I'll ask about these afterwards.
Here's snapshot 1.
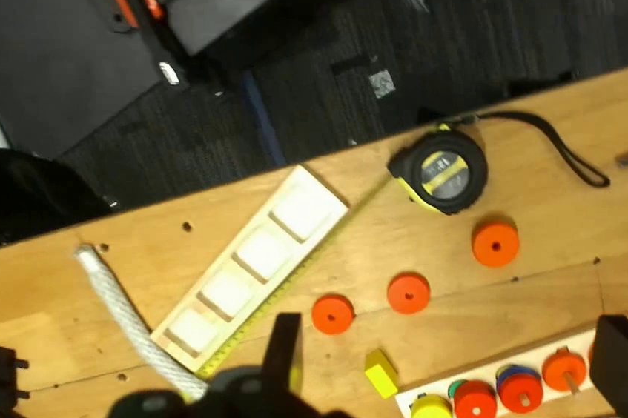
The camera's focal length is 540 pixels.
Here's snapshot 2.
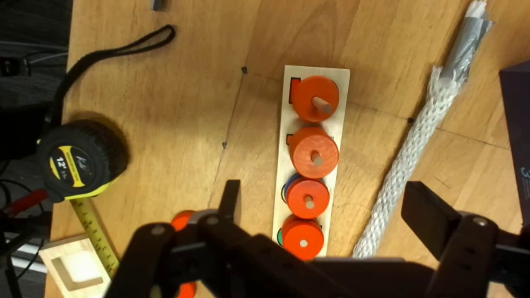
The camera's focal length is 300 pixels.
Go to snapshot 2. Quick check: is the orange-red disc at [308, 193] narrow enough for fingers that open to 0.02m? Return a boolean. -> false
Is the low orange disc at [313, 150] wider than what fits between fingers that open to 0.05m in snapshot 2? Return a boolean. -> false
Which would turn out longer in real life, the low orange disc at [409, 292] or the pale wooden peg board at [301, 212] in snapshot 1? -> the pale wooden peg board
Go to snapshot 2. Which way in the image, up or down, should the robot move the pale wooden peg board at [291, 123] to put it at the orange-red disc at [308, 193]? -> down
